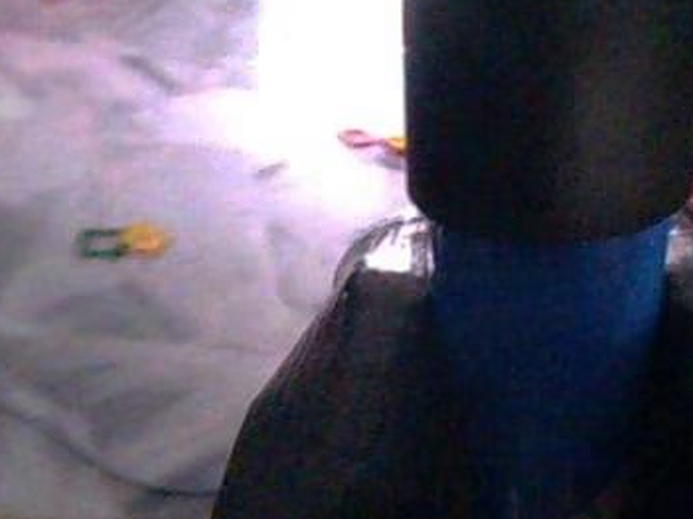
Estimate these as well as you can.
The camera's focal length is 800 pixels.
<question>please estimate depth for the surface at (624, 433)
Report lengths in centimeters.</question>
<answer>7.1 centimeters</answer>
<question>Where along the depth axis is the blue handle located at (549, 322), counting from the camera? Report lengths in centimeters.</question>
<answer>6.3 centimeters</answer>
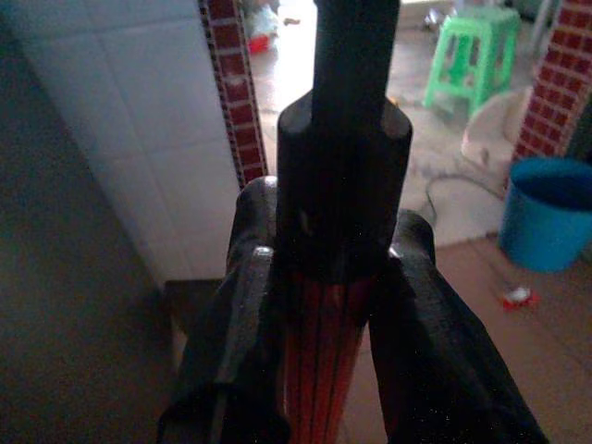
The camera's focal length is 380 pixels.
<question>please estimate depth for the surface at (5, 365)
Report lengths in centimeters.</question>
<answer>39.7 centimeters</answer>
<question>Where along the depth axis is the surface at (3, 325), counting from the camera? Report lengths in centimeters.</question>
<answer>40.7 centimeters</answer>
